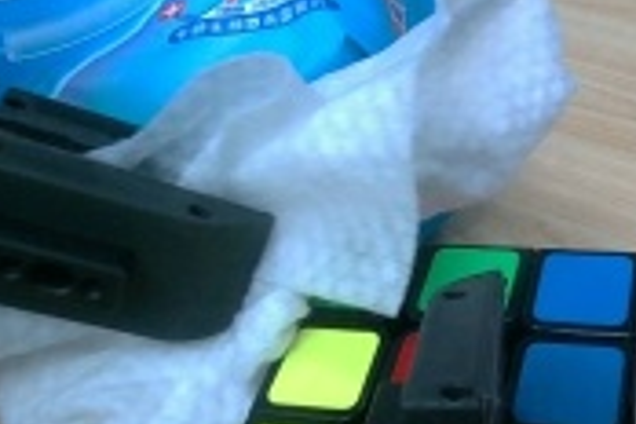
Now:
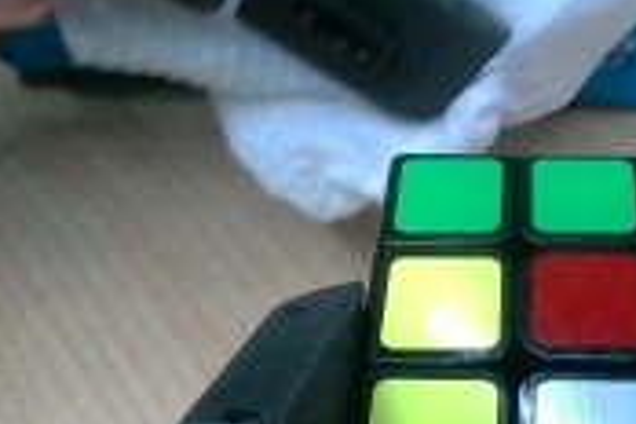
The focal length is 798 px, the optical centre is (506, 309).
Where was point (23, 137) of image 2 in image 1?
out of view
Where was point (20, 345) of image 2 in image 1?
out of view
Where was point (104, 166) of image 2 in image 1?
out of view
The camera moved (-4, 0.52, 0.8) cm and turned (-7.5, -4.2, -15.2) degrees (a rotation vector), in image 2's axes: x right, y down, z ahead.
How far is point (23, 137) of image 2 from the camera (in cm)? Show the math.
In image 1: out of view, so can't triangulate
Depth by eye ≈ 20.6 cm
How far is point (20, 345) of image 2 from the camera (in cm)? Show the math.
In image 1: out of view, so can't triangulate
Depth by eye ≈ 16.8 cm
